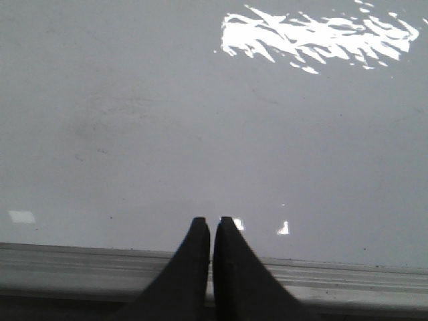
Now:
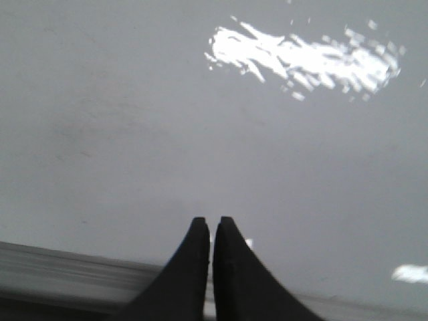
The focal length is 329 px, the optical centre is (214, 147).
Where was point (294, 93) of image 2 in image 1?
[305, 68]
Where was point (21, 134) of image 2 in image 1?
[40, 137]
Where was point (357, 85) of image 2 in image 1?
[372, 53]
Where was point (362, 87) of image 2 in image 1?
[378, 54]
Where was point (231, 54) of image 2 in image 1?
[236, 37]
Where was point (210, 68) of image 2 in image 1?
[217, 53]
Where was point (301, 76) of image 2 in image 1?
[310, 51]
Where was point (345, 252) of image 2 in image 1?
[376, 227]
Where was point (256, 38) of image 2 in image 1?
[261, 18]
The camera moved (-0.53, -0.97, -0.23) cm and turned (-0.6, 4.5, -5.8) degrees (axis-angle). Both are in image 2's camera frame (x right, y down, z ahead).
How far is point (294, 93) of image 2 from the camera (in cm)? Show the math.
Match in image 1: (305, 68)
Lens distortion: small
Corrected for the turn = (305, 68) rotated by (0.6, -4.5, 5.8) degrees = (285, 74)
Parallax in y = 74 - 93 = -19 px
Pixels from centre = 74 - 147 = -73 px
Depth = (focal length * move down - pixels from centre * move ahead) / parallax = (329 * (-0.97) - (-73) * (-0.23)) / (-19) = (-319.13 - 16.79) / (-19) = -335.92 / (-19) = 17.7 cm
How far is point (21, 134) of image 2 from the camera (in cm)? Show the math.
Match in image 1: (40, 137)
Lens distortion: small
Corrected for the turn = (40, 137) rotated by (0.6, -4.5, 5.8) degrees = (8, 113)
Parallax in y = 113 - 134 = -21 px
Pixels from centre = 113 - 147 = -34 px
Depth = (focal length * move down - pixels from centre * move ahead) / parallax = (329 * (-0.97) - (-34) * (-0.23)) / (-21) = (-319.13 - 7.82) / (-21) = -326.95 / (-21) = 15.6 cm
